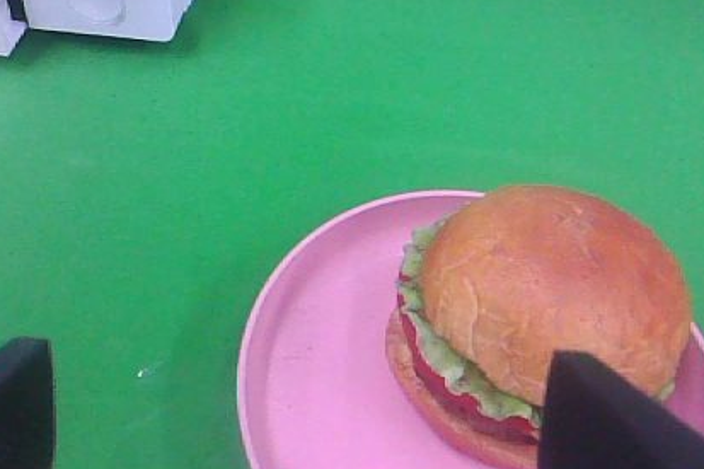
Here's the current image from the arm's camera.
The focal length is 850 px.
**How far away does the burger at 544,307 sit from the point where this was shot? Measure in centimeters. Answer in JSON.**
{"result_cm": 31.3}

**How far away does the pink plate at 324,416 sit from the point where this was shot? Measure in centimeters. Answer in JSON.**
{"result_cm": 37.9}

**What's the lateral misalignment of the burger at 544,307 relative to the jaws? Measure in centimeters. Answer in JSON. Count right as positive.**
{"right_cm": 9.0}

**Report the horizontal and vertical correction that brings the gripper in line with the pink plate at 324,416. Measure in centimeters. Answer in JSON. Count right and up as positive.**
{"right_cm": 1.2, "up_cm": -16.0}

